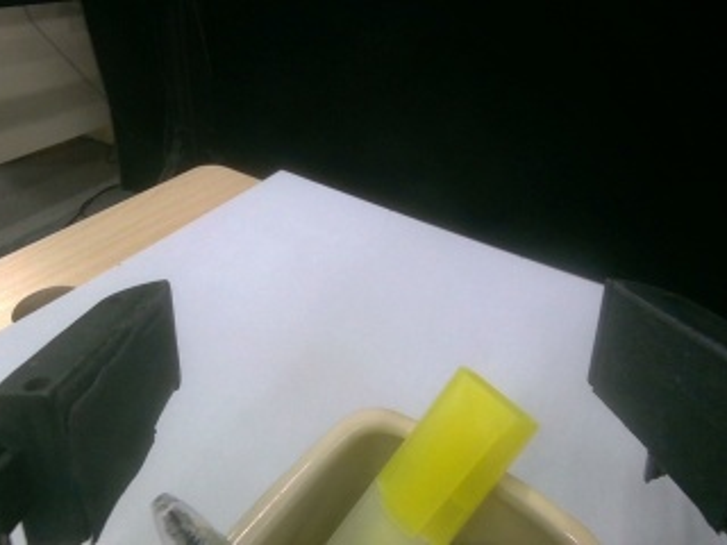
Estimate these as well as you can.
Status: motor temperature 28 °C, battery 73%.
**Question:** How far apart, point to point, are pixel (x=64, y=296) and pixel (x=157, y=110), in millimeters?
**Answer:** Looks like 1144 mm.

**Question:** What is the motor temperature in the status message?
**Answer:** 28 °C

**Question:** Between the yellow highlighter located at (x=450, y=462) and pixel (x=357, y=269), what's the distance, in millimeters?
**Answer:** That's roughly 263 mm.

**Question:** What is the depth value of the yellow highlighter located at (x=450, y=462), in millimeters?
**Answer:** It's 124 mm away.

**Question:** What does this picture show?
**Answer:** A yellow-capped marker sticks out of a beige container between two dark gripper fingers, with a white sheet on a wooden table behind it.

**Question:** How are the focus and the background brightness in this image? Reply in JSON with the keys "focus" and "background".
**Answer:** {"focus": "slightly soft", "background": "very dark"}

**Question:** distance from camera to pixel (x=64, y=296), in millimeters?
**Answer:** It's 322 mm away.

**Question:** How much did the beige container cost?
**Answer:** Can't tell from the photo.

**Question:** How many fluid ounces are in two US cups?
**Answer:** Two US cups hold 16 US fluid ounces.

